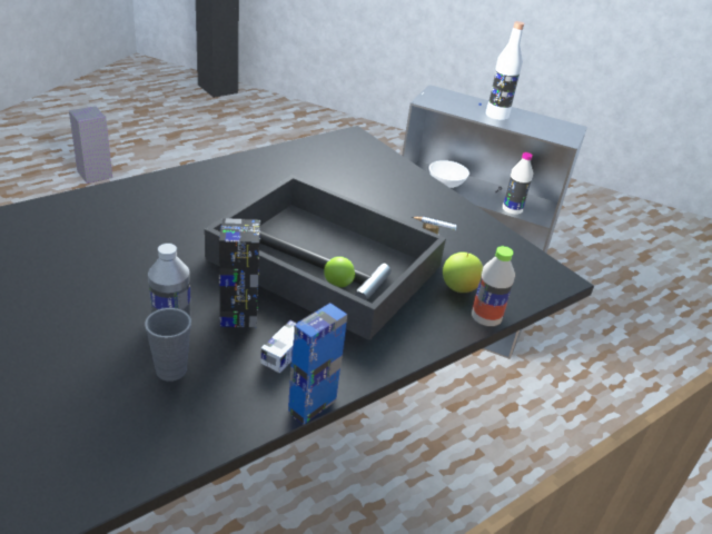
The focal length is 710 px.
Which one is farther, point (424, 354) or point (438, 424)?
point (438, 424)

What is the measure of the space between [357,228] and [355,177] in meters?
0.26

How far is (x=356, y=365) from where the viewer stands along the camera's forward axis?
4.165ft

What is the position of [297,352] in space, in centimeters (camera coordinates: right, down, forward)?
(-8.8, 12.8, 107.4)

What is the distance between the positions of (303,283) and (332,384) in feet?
0.85

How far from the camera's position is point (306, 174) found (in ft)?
5.93

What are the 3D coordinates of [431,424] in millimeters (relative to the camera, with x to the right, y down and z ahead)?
(255, 535, 2419)

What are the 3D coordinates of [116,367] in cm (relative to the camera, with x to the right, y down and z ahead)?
(-40.6, 17.0, 120.4)

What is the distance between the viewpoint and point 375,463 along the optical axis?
2.26 meters

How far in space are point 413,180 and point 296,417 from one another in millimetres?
867

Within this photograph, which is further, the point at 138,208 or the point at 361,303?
the point at 138,208

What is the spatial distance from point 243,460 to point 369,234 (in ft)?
2.14

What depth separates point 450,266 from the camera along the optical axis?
1442 millimetres

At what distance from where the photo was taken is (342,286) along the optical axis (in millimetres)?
1412

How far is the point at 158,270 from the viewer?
1.21 meters

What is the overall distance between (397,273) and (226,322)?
390 mm

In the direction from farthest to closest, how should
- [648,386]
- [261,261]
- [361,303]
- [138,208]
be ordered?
[648,386] → [138,208] → [261,261] → [361,303]

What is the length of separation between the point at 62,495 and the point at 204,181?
0.90 metres

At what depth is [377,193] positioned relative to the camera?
5.806 feet

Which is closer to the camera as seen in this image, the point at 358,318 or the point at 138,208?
the point at 358,318

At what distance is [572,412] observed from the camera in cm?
253.5

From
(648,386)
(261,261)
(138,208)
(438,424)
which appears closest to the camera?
(261,261)

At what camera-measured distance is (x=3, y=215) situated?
1.53 metres
